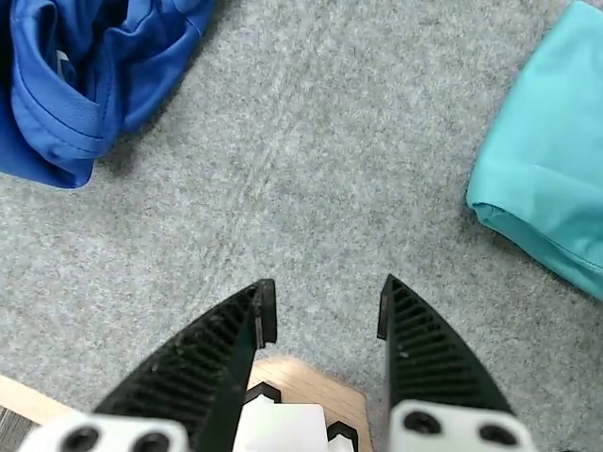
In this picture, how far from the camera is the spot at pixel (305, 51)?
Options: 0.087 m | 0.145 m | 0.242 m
0.242 m
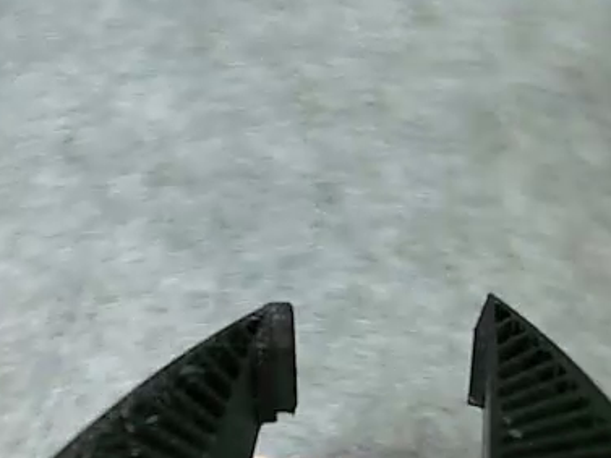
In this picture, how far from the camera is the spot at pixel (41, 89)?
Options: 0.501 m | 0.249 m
0.249 m
